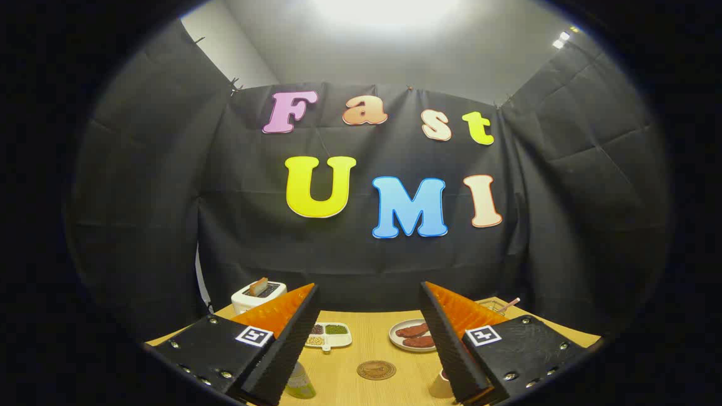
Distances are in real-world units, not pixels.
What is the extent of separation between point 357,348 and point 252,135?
111.8 centimetres

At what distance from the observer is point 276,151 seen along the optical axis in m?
0.884

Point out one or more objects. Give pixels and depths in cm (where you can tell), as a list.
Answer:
- white toaster [258, 293]: 48.5 cm
- bottle [301, 382]
- round brown coaster [376, 370]
- wire basket [497, 304]
- pale cup [442, 385]

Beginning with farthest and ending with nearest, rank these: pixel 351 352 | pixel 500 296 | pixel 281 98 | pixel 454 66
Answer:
pixel 454 66
pixel 281 98
pixel 500 296
pixel 351 352

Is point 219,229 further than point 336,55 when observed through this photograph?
No

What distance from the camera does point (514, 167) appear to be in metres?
0.884

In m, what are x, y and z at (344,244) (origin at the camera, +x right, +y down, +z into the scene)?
(-0.066, 0.192, 0.803)

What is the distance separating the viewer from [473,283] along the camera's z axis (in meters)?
0.774

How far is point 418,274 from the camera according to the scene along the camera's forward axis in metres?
0.783

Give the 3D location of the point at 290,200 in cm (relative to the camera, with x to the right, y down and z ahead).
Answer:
(-29.9, -1.3, 83.1)

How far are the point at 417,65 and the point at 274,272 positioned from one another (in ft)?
6.178

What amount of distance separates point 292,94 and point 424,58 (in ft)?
3.607

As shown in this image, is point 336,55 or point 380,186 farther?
point 336,55

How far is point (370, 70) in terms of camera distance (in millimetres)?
1378

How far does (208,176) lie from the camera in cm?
82.7

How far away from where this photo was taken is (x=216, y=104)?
84.2cm

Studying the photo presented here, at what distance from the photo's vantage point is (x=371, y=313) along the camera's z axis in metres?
0.665

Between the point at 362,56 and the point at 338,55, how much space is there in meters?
0.208
